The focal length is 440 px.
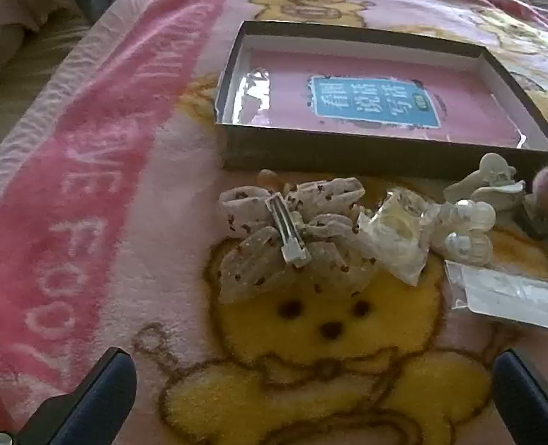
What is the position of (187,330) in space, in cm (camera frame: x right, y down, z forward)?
(-4.8, 5.9, 23.3)

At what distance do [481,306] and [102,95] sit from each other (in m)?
0.392

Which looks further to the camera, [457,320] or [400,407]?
[457,320]

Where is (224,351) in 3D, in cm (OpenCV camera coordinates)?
(-2.7, 6.8, 22.5)

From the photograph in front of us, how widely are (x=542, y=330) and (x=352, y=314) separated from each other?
0.413ft

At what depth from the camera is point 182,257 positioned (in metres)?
0.269

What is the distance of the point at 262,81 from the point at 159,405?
1.076ft

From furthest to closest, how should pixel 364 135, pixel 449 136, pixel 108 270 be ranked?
pixel 449 136 > pixel 364 135 > pixel 108 270

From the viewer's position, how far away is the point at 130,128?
14.63 inches

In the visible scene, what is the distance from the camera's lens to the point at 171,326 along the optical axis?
9.25 inches

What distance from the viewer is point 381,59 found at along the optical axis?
482mm

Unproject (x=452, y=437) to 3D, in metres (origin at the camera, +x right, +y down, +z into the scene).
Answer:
(0.095, 0.117, 0.202)

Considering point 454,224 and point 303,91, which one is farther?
point 303,91

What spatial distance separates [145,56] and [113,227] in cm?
27.0

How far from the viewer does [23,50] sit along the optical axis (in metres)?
0.523

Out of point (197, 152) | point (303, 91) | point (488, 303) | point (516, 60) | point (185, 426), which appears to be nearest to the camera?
point (185, 426)

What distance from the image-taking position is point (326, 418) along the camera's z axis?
205 millimetres

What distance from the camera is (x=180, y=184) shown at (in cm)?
31.8

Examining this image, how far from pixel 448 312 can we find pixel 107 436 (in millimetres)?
209

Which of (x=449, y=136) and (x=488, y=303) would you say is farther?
(x=449, y=136)

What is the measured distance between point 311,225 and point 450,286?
90 millimetres

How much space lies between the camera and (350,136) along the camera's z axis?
306mm

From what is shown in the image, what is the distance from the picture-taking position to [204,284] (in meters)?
0.254
